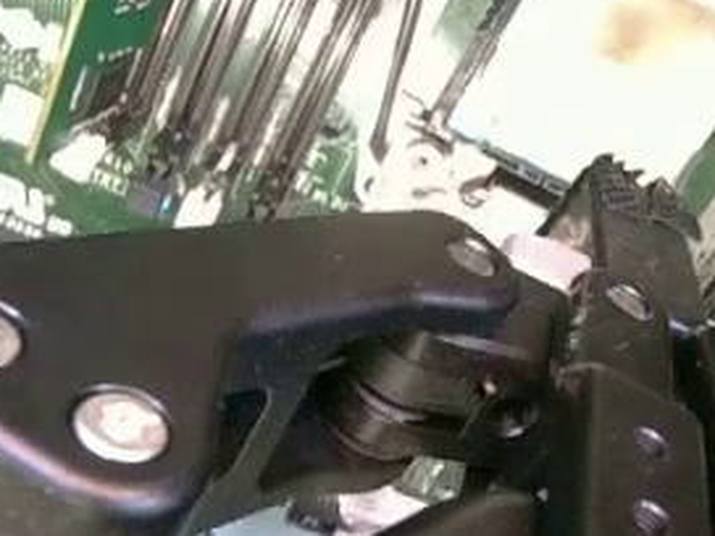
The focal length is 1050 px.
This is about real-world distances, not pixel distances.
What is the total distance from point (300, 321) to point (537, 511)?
0.026 m

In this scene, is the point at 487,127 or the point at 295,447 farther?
the point at 487,127

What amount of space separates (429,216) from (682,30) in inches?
3.52

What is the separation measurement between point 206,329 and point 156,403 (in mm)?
11

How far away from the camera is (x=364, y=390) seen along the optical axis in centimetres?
10.9

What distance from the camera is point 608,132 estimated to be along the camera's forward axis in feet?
0.635

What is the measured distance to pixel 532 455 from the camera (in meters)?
0.095

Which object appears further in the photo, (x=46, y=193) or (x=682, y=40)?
(x=46, y=193)

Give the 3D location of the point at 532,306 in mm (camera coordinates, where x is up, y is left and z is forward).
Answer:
(-4, -20, 120)

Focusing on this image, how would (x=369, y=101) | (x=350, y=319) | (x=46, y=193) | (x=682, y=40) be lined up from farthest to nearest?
(x=46, y=193) > (x=369, y=101) > (x=682, y=40) > (x=350, y=319)

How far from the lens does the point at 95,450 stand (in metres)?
0.070

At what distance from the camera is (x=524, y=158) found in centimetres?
20.3

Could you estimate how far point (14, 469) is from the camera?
2.65 inches

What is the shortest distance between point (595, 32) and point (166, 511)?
139 millimetres

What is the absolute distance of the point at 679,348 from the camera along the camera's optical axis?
123 millimetres

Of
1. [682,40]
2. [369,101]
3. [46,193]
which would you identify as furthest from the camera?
[46,193]

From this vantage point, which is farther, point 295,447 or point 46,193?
point 46,193

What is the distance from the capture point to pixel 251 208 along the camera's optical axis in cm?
21.1

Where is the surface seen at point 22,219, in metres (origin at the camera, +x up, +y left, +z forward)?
(0.010, 0.069, 0.235)

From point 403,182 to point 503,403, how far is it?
103 millimetres

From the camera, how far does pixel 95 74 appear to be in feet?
0.616

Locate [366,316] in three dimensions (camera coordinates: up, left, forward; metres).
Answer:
(-0.005, -0.001, 0.099)

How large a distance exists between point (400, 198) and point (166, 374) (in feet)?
0.444
